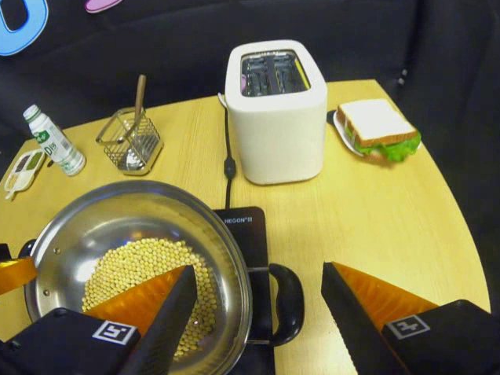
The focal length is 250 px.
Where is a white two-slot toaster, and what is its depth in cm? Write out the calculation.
Pixel: (276, 112)
Endpoints: (230, 117), (327, 106)
Apparent size = √((327 - 230)² + (117 - 106)²) = 98 px
Actual size ≈ 10.9 cm
Depth = focal length · actual size / apparent size = 250 · 10.9 / 98 = 27.8 cm
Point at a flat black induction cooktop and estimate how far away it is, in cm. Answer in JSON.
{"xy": [242, 222], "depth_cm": 29.4}
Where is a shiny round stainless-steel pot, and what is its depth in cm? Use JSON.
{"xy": [82, 241], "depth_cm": 24.0}
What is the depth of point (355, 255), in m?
0.279
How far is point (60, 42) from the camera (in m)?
0.484
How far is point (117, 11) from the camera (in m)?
0.480
